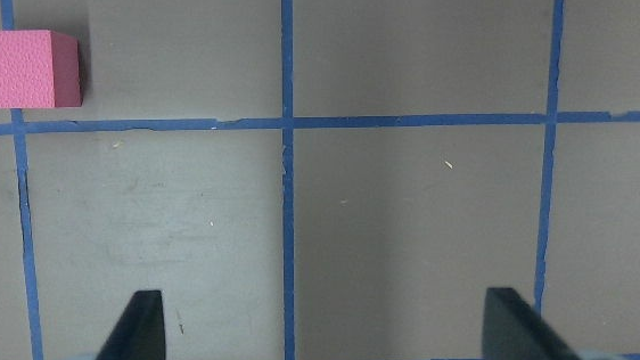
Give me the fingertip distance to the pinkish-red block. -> 34.5 cm
